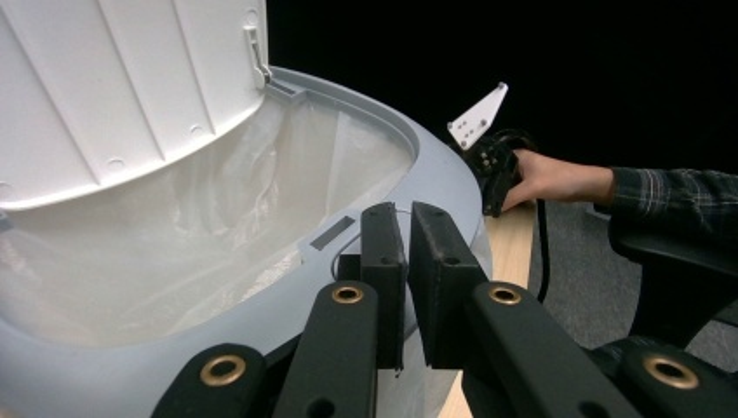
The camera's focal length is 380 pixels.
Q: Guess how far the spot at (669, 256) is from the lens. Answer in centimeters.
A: 42.8 cm or so.
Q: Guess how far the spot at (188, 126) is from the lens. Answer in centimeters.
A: 20.9 cm or so.
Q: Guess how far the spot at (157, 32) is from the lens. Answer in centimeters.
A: 18.0 cm or so.
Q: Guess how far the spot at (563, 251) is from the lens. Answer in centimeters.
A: 142.9 cm or so.
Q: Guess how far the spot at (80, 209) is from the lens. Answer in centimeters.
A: 18.6 cm or so.
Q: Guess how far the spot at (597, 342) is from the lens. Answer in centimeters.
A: 114.0 cm or so.
